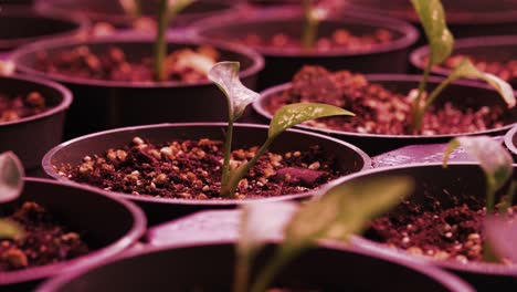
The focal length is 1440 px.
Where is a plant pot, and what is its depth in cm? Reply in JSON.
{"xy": [197, 132], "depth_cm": 58.8}
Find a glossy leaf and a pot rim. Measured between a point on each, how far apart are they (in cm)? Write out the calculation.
Glossy leaf: pixel (302, 115), depth ~ 51.8 cm
Pot rim: pixel (192, 201), depth ~ 48.5 cm
Gap across the image ~ 4.8 cm
Depth gap = 51.8 - 48.5 = 3.3 cm
Distance = sqrt(gap across the image**2 + depth gap**2) = sqrt(4.8**2 + 3.3**2) = 5.8 cm
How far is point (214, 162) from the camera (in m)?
0.57
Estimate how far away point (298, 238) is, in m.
0.40
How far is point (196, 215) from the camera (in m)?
0.48
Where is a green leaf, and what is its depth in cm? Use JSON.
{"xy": [346, 209], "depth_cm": 39.8}
